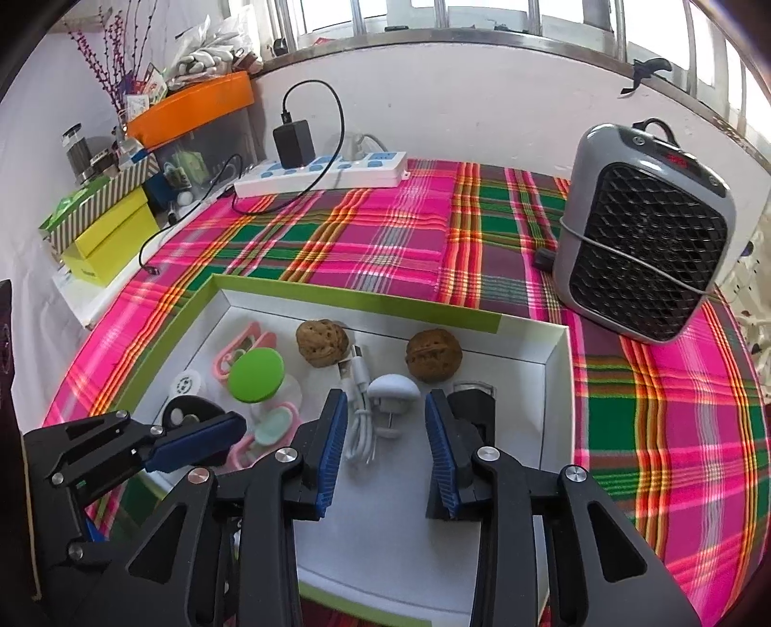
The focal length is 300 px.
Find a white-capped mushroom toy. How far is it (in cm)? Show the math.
Position in the image: (392, 392)
Edges: (366, 392), (404, 412)
Size in the image = √((404 − 366)² + (412 − 392)²) = 43 px
Real size ≈ 2.1 cm
Depth = focal length × real size / size in the image = 300 × 2.1 / 43 = 14.7 cm
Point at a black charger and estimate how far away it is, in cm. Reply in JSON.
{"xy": [293, 138], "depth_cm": 32.5}
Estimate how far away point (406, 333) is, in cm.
17.4
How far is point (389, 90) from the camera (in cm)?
36.7
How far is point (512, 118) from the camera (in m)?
0.33
